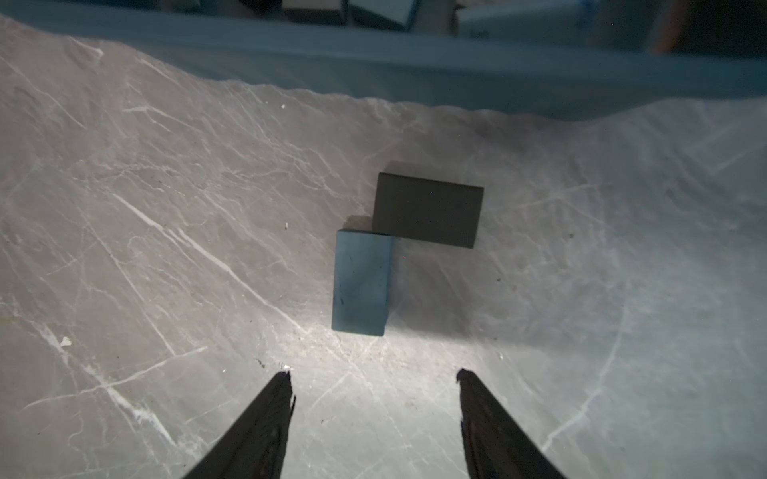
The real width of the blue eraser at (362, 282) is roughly 1.0 inches.
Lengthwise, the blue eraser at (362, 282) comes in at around 1.7 inches.
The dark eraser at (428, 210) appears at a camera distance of 4.5 inches.
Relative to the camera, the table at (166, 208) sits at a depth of 5.5 inches.
